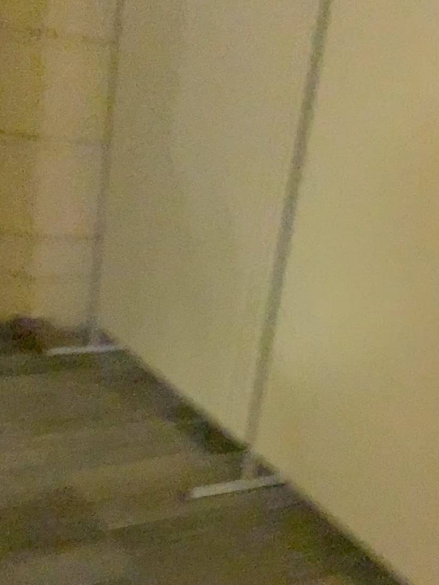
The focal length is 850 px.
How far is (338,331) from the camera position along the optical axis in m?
2.24

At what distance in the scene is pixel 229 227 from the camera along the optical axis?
269cm

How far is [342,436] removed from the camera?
2229mm

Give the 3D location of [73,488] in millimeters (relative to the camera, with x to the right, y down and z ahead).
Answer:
(-432, 579, 2491)

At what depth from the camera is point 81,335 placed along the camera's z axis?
3.75 meters

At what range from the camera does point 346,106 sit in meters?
2.21

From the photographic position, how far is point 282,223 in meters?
2.46

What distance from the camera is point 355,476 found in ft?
7.17

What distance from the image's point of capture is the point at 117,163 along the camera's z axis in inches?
134

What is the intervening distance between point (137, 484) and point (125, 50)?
168 centimetres

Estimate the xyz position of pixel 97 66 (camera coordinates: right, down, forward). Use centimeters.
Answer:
(-50, -92, 356)

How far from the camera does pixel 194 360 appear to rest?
2921 millimetres

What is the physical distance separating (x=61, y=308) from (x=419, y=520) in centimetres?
228

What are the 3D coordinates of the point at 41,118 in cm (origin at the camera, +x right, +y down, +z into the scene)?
(-73, -71, 360)
